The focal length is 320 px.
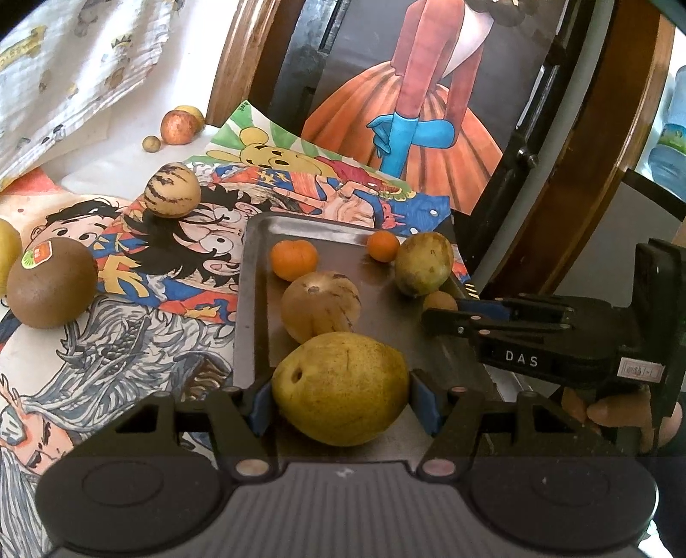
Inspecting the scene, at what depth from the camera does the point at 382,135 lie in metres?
0.773

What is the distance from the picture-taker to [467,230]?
101.6cm

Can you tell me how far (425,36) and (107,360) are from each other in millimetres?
907

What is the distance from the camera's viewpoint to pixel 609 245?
0.563 metres

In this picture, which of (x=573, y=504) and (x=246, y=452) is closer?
(x=573, y=504)

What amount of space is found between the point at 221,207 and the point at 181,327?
17.7cm

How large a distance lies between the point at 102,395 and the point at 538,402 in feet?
0.609

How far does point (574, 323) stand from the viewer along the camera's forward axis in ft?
0.541

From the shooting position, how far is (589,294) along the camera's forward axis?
618 millimetres

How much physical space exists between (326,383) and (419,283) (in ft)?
0.527

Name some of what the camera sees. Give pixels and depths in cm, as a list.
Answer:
- apple (177, 127): 39.3 cm
- small round fruit (151, 144): 36.1 cm
- smaller tangerine (383, 246): 30.1 cm
- metal tray (251, 301): 19.4 cm
- yellow-green pear (341, 387): 11.8 cm
- mango (423, 263): 25.7 cm

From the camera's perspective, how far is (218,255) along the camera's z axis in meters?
0.240

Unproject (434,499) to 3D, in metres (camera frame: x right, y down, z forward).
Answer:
(0.016, 0.036, 0.047)

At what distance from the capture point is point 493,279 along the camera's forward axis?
1.014m

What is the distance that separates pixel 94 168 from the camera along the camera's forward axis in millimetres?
283

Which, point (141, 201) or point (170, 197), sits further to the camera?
point (141, 201)

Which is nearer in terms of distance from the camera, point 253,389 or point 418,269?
point 253,389

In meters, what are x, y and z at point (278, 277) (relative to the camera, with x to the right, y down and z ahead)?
(-0.051, -0.015, 0.237)
